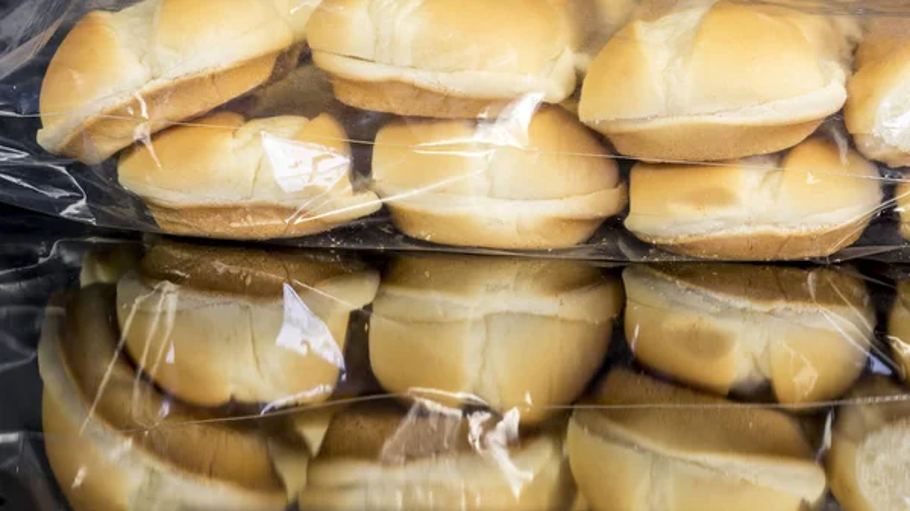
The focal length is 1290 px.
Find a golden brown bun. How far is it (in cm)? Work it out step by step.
Pixel: (247, 176)
Edges: (120, 176), (378, 200)
Size in pixels = sqrt((378 - 120)**2 + (200 - 176)**2) = 259 px
Physical size ~ 10.3 cm
Distance from the camera = focal length * physical size / size in pixels = 1290 * 10.3 / 259 = 51.3 cm
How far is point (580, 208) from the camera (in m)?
0.514
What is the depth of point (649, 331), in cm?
51.8
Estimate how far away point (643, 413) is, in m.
0.476
